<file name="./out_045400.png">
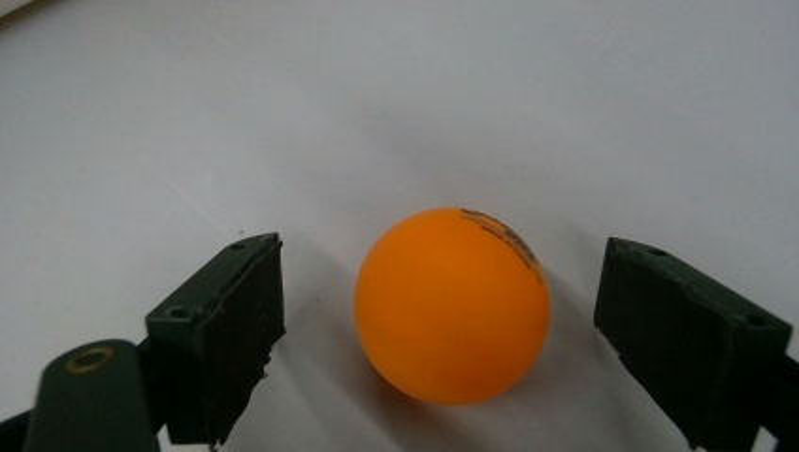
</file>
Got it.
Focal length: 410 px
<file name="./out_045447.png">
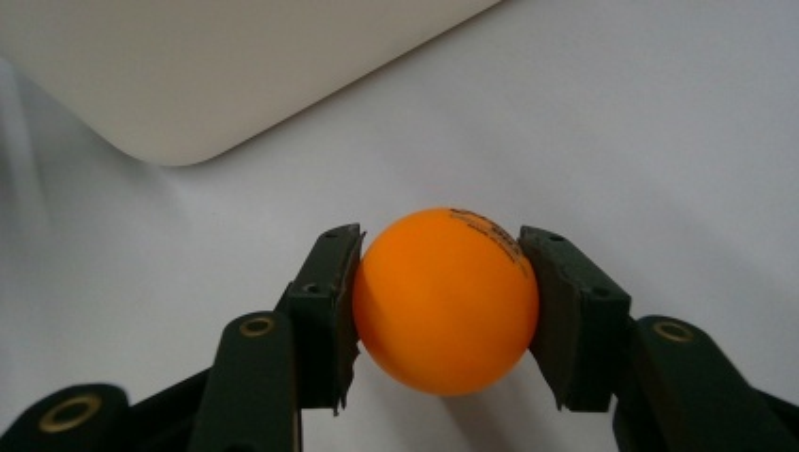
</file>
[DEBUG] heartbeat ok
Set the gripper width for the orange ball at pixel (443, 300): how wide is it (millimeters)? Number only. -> 32
